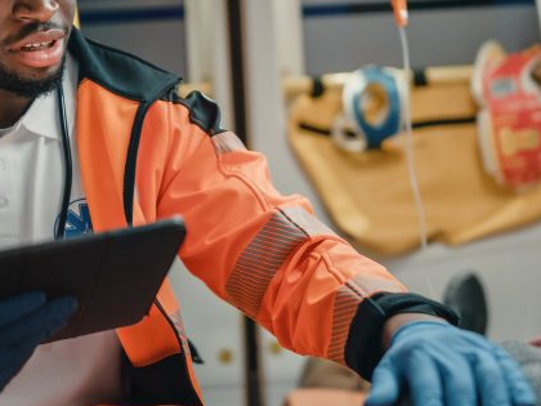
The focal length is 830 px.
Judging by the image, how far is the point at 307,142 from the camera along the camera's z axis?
2.91 meters

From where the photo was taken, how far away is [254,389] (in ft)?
9.61

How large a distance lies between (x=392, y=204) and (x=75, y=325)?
1.87m

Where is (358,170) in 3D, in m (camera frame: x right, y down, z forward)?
(0.31, -0.12, 2.94)

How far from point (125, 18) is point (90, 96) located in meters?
1.53

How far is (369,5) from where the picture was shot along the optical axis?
304 cm

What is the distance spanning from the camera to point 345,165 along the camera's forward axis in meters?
2.94

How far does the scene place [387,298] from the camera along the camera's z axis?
1.23 metres

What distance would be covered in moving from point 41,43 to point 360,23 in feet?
5.52

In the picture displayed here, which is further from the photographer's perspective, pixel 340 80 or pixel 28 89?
pixel 340 80

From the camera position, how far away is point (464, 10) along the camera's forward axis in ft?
10.0

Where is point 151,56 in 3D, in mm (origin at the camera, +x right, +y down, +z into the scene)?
(-440, -544, 3044)

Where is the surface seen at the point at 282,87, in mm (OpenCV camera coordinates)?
(44, -415, 2938)

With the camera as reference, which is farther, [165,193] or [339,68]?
[339,68]

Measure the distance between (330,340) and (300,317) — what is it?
0.07 metres

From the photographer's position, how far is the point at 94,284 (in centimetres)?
114

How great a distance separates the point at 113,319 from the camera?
125 centimetres

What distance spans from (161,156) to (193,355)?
16.8 inches

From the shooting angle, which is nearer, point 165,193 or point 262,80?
point 165,193

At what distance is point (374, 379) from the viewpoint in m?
1.06

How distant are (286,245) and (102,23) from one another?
1.90 m
